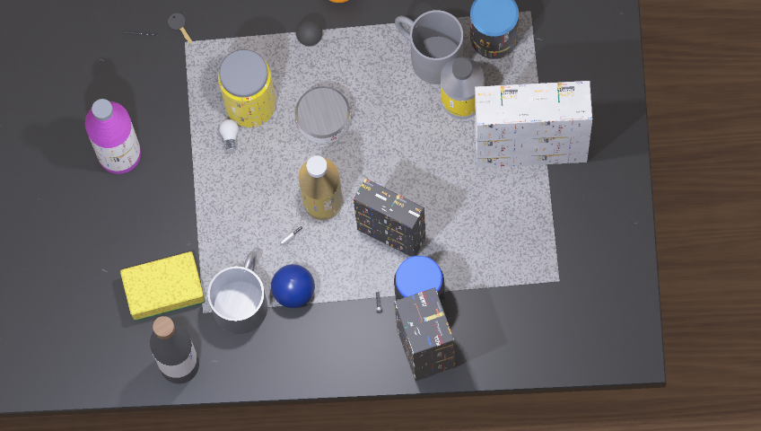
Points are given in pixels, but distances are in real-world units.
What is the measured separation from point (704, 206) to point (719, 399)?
1.139 feet

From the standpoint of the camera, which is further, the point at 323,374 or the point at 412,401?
the point at 412,401

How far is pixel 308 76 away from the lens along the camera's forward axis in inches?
171.37

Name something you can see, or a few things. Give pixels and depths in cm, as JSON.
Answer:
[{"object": "box", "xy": [532, 124], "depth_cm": 411.0}, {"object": "bottle", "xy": [173, 351], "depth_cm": 406.6}]

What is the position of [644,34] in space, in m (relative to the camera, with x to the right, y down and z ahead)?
(0.473, -0.324, 4.994)

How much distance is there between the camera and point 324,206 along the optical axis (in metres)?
4.219

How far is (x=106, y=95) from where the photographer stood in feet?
14.288

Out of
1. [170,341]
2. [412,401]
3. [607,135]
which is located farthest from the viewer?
[412,401]

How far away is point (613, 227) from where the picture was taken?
426.8 centimetres

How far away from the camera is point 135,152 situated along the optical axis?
4275 mm

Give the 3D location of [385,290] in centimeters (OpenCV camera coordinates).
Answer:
(0.8, 11.4, 424.9)

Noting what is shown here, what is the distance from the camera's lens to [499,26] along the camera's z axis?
4250 mm

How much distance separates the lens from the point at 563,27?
4.364 m

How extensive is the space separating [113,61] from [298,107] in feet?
1.013

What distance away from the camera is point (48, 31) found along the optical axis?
4389mm

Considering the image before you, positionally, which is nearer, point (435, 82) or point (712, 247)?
point (435, 82)

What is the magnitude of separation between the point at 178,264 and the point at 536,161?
57.0 cm

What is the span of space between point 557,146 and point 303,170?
15.30 inches
